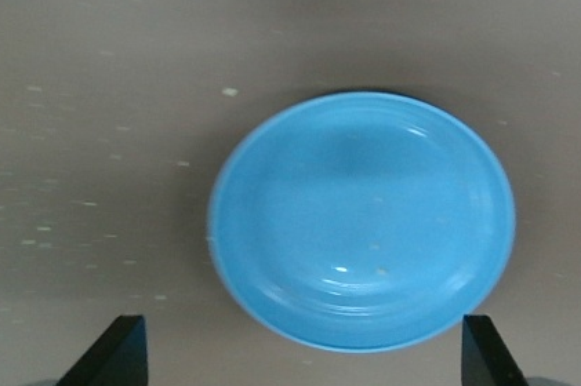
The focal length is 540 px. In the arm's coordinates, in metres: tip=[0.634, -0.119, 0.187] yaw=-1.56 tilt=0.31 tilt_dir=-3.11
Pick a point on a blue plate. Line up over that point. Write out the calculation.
Blue plate: at (360, 208)
Where the gripper would land: (320, 111)
Error right in the picture ~ 0.025 m
Error up in the picture ~ -0.075 m
Picture right, in the arm's axes = (cos(yaw), sin(yaw)) = (cos(-1.56), sin(-1.56)) = (0.011, -1.000)
Picture up, in the arm's axes = (-sin(yaw), cos(yaw)) = (1.000, 0.011)
Move = error right * picture right + error up * picture up = 0.025 * (0.011, -1.000) + (-0.075) * (1.000, 0.011) = (-0.075, -0.026) m
Goal = tip + move = (0.634, -0.119) + (-0.075, -0.026) = (0.559, -0.145) m
Distance to move = sqrt((-0.075)**2 + (-0.026)**2) = 0.079 m
Lined up before the move (within 0.02 m)? 0.079 >= 0.02, so no
